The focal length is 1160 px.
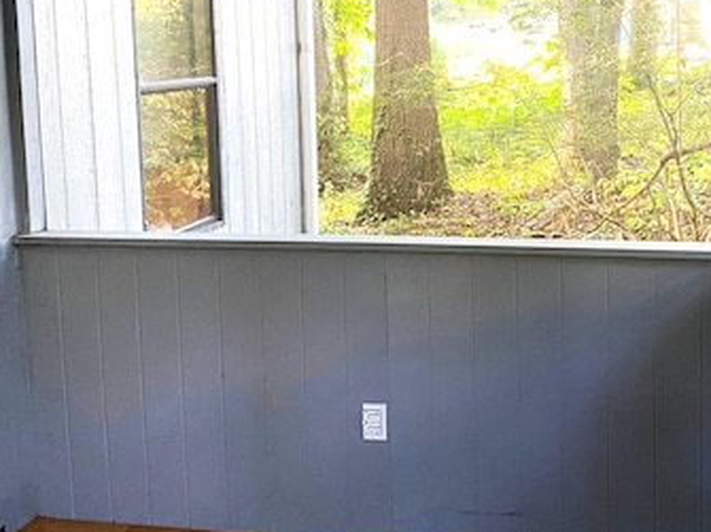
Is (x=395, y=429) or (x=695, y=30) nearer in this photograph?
(x=395, y=429)

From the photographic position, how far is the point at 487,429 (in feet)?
11.4

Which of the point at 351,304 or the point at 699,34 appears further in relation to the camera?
the point at 699,34

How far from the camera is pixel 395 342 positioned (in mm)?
3512

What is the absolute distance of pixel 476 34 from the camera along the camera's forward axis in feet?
24.2

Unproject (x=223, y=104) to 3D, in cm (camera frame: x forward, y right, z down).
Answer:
(541, -60, -74)

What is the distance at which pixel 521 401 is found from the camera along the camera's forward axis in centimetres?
345

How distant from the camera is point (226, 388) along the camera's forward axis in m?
3.67

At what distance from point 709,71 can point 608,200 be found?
3.15 feet

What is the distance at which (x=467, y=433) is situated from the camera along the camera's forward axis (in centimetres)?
350

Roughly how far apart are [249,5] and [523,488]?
10.3 ft

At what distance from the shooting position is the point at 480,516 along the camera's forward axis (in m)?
3.53

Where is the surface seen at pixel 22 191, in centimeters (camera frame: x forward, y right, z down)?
(374, -104, -23)

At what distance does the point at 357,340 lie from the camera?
3545 mm

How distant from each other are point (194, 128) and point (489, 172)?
268 cm

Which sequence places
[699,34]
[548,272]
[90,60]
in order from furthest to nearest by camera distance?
[699,34], [90,60], [548,272]

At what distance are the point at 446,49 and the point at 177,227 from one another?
10.5ft

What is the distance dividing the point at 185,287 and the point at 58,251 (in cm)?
43

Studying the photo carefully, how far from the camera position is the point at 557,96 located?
7.05 metres

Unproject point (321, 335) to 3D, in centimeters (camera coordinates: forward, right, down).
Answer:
(357, -10, 21)

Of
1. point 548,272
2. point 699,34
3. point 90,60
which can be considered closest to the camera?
point 548,272

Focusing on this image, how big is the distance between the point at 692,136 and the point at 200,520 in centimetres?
388
